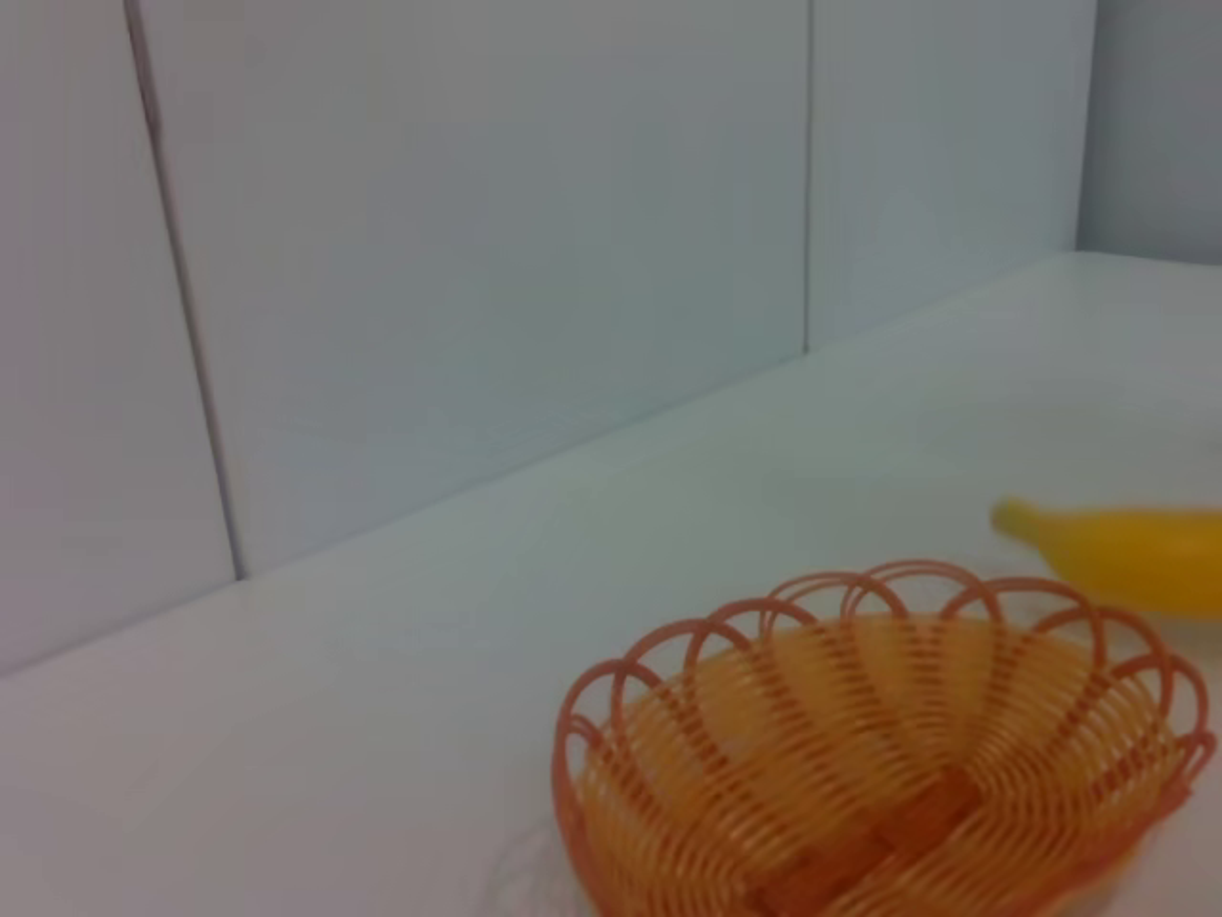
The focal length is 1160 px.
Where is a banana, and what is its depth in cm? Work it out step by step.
Location: (1135, 558)
Endpoints: (1104, 603), (1109, 511)
Span in the image = √((1109 − 1104)² + (603 − 511)²) = 92 px
Actual span ≈ 3.2 cm
Depth = focal length × actual span ÷ span in the image = 1160 × 3.2 ÷ 92 = 40.3 cm
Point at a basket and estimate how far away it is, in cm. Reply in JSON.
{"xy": [875, 759], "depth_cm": 32.5}
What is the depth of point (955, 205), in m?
0.793
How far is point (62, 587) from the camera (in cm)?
41.8
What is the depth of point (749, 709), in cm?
32.1
